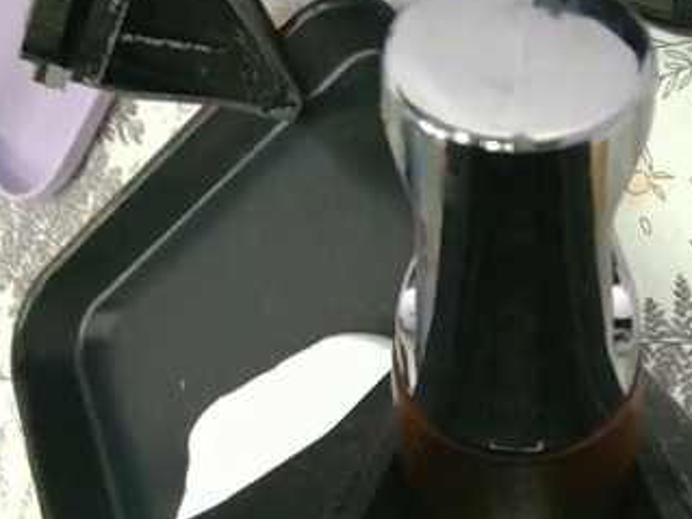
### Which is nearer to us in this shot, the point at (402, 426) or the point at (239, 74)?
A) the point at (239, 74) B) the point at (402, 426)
B

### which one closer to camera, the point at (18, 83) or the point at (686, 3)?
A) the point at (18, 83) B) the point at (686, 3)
B

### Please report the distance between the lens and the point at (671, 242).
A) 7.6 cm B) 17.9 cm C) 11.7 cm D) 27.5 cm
D

